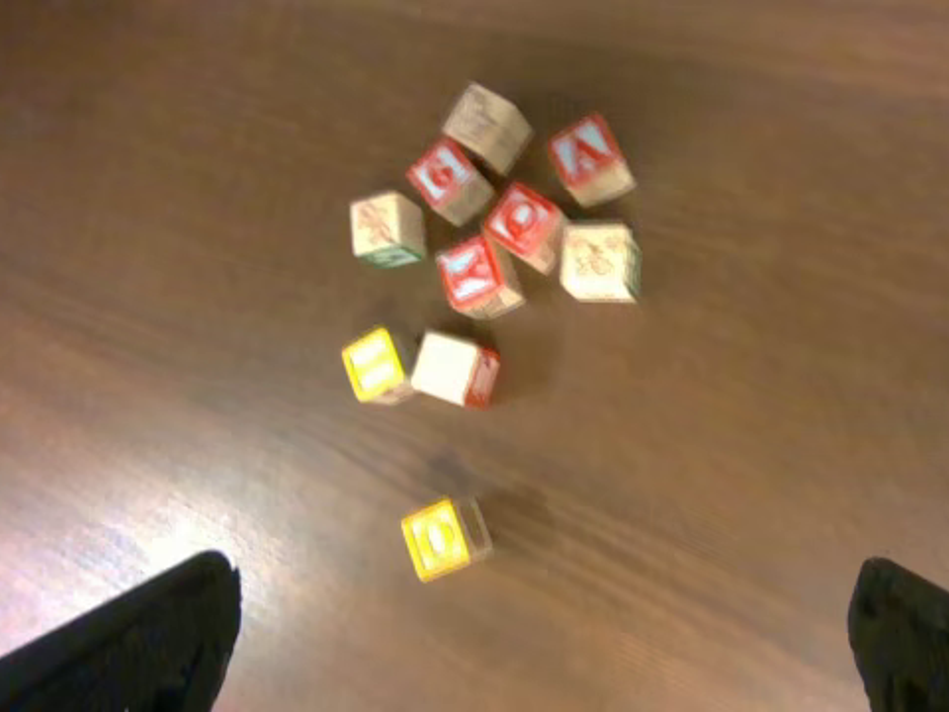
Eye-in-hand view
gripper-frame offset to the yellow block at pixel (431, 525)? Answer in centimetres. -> 5.5 cm to the left / 13.7 cm down / 18.1 cm forward
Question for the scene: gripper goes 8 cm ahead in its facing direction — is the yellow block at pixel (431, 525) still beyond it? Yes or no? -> yes
